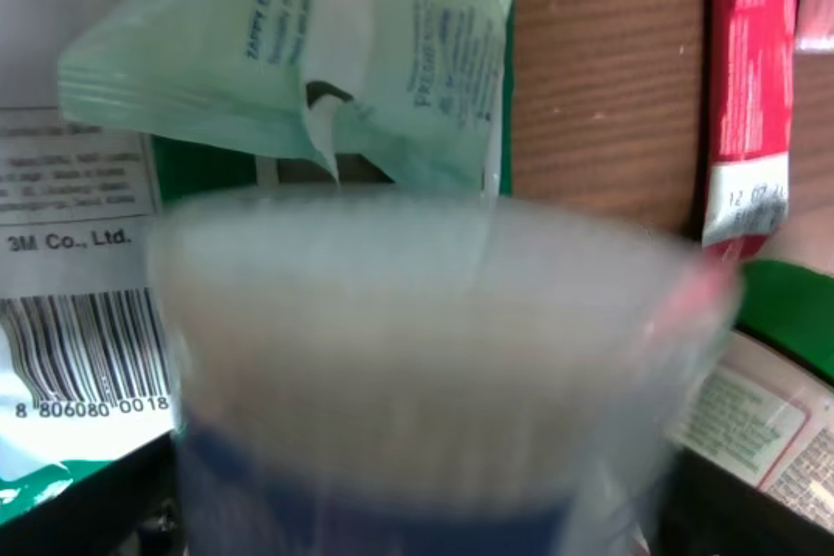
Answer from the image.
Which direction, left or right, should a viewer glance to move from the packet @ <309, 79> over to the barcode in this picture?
Left

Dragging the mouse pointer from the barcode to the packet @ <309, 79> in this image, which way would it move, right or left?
Right

